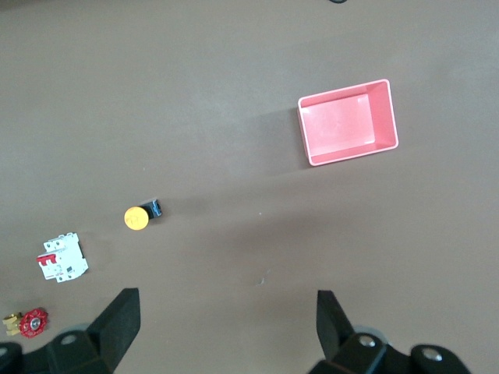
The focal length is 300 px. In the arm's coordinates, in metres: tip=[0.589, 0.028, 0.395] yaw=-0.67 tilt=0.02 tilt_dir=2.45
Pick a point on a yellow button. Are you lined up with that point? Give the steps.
Yellow button: at (136, 216)
Spot straight below the gripper: (248, 195)
Offset right in the image ~ -0.182 m
Offset up in the image ~ -0.022 m
Image right, in the arm's axes = (cos(yaw), sin(yaw)) = (cos(-0.67), sin(-0.67)) = (0.784, -0.621)
Image up, in the arm's axes = (-sin(yaw), cos(yaw)) = (0.621, 0.784)
Move = offset right * image right + offset up * image up = -0.182 * (0.784, -0.621) + (-0.022) * (0.621, 0.784) = (-0.156, 0.096) m
Target = tip + move = (0.589, 0.028) + (-0.156, 0.096) = (0.433, 0.124) m
Distance to move = sqrt((-0.156)**2 + 0.096**2) = 0.183 m
Lined up (within 0.02 m)? 0.183 >= 0.02, so no
